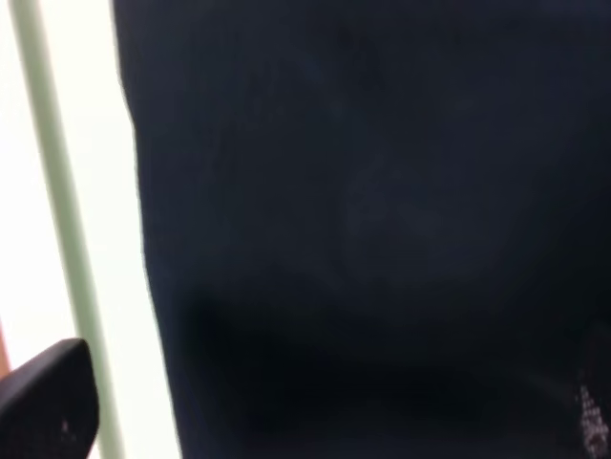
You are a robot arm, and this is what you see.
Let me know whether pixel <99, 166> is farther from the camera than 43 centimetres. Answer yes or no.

no

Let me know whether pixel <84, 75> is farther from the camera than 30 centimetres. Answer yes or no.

no

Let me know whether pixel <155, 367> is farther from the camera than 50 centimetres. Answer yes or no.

no

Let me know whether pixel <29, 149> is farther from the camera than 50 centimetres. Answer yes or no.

no

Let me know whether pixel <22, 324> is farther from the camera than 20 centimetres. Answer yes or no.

yes

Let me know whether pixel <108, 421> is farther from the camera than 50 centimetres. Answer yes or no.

no

